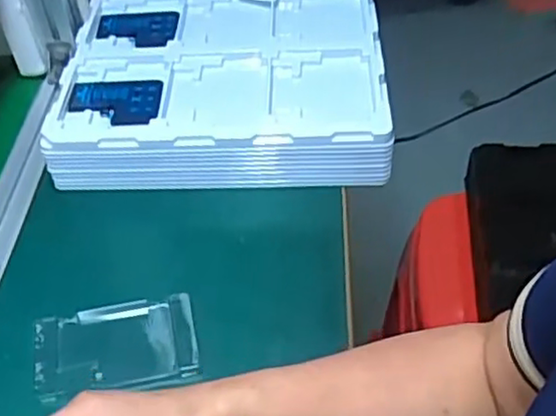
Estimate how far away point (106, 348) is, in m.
0.515
